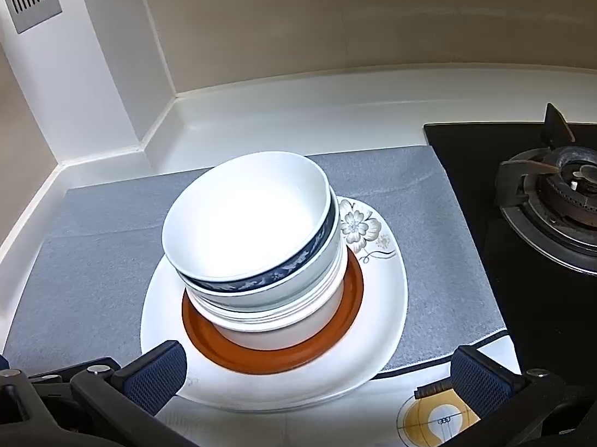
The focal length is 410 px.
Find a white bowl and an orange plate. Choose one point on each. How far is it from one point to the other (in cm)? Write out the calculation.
White bowl: pixel (221, 230), depth ≈ 26.4 cm
Orange plate: pixel (209, 341), depth ≈ 30.2 cm
Difference across the image ≈ 8.5 cm
Depth difference = 30.2 - 26.4 = 3.8 cm
Total distance = √(difference across the image² + depth difference²) = √(8.5² + 3.8²) = 9.3 cm
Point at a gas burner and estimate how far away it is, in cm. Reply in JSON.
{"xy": [573, 203], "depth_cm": 34.2}
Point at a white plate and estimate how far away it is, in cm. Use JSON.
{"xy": [366, 346], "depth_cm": 28.7}
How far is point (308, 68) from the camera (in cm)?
56.3
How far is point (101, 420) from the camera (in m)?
0.070
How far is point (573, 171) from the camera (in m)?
0.376
